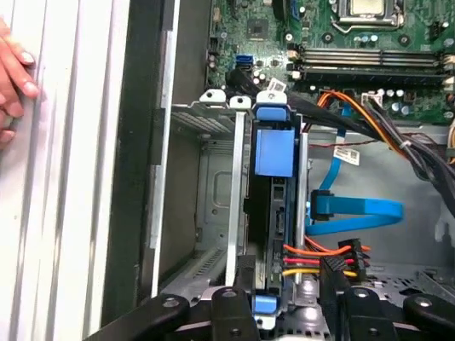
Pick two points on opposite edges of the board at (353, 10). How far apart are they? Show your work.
Physical span: about 24.4 cm
Edges: (213, 10), (454, 10)
Span in pixels = 454 - 213 = 241 px
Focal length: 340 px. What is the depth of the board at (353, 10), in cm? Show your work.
Distance from the camera = focal length * physical span / span in pixels = 340 * 24.4 / 241 = 34.4 cm
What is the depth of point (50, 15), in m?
0.39
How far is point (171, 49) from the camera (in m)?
0.19
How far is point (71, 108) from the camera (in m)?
0.37
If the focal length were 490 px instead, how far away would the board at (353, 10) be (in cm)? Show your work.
Distance from the camera = focal length * physical span / span in pixels = 490 * 24.4 / 241 = 49.6 cm
